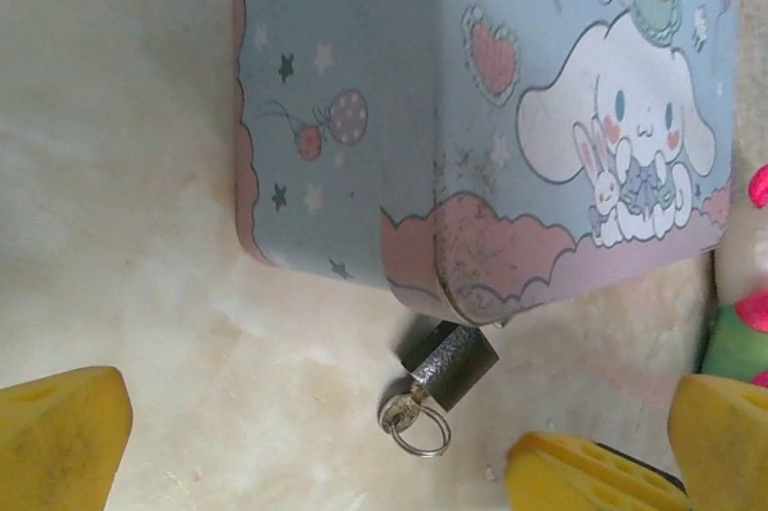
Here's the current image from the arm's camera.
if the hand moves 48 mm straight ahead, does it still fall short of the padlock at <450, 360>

yes

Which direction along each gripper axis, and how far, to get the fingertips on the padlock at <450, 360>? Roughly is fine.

right 18 mm, down 62 mm, forward 78 mm

